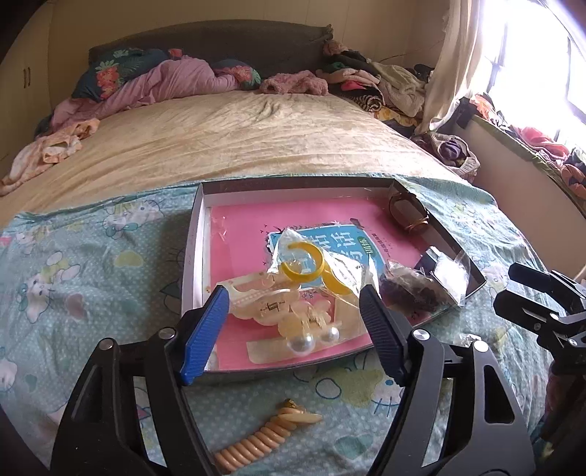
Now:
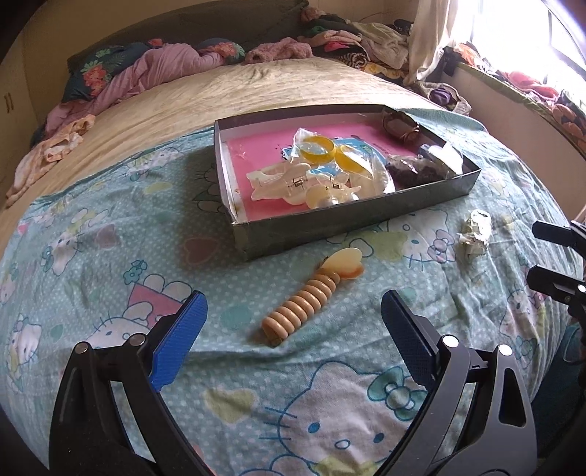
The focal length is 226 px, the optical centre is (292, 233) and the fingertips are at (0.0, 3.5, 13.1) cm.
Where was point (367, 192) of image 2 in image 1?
[347, 329]
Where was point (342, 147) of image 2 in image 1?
[332, 259]
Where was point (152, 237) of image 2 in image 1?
[117, 327]
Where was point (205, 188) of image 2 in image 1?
[174, 278]
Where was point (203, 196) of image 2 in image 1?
[171, 289]
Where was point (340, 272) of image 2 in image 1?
[297, 422]
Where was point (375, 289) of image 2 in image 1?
[331, 438]
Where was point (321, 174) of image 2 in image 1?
[302, 291]
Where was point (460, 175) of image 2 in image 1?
[461, 301]
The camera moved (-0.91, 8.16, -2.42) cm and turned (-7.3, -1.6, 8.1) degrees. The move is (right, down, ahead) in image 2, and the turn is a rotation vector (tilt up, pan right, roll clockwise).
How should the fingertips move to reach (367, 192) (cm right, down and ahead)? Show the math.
In image 1: (347, 329)
Lens distortion: too large to triangulate
Estimated depth ≈ 19.5 cm
Right of the camera ≈ 6.8 cm
Down from the camera ≈ -3.7 cm
Offset = (right, down, depth) − fingertips = (6.8, -3.7, 19.5) − (0.0, 3.5, 13.1) = (6.8, -7.2, 6.4) cm
Would closing now pinch that exact spot? no
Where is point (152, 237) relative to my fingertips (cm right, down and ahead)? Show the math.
In image 1: (117, 327)
Lens distortion: too large to triangulate
Estimated depth ≈ 18.3 cm
Right of the camera ≈ -13.2 cm
Down from the camera ≈ 0.4 cm
Offset = (right, down, depth) − fingertips = (-13.2, 0.4, 18.3) − (0.0, 3.5, 13.1) = (-13.2, -3.1, 5.2) cm
Would closing now pinch that exact spot? no
